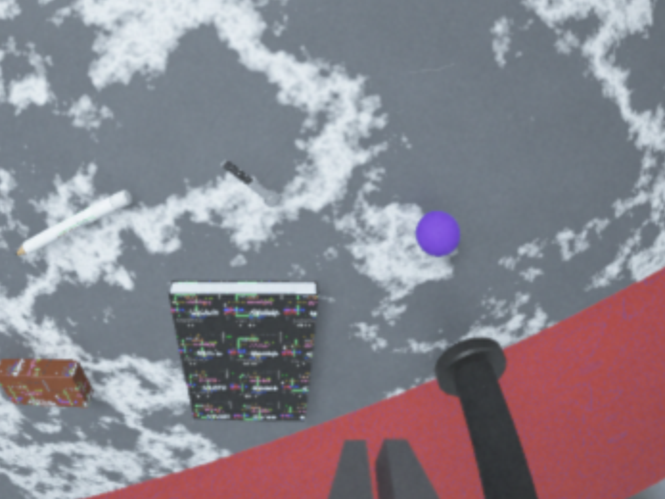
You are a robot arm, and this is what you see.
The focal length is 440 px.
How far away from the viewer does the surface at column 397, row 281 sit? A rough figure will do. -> 433 mm
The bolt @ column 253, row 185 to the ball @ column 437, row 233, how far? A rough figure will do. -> 154 mm
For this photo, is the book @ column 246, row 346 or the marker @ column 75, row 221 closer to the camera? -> The marker
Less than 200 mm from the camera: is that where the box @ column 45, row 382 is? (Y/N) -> N
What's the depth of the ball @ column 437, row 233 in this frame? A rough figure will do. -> 363 mm
